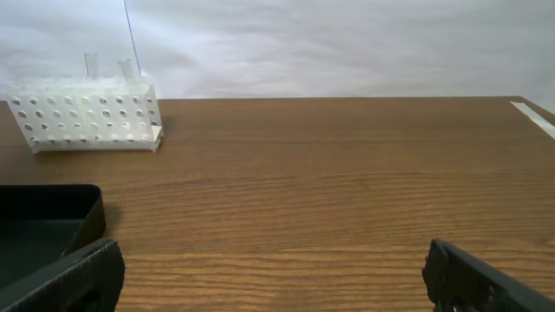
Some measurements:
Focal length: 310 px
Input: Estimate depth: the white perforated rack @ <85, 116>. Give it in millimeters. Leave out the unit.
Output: 421
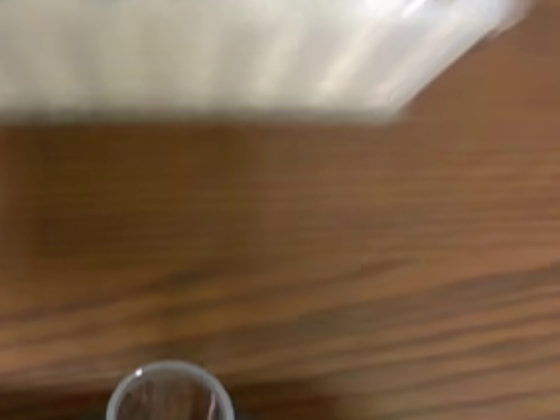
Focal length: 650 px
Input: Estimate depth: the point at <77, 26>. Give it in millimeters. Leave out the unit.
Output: 199
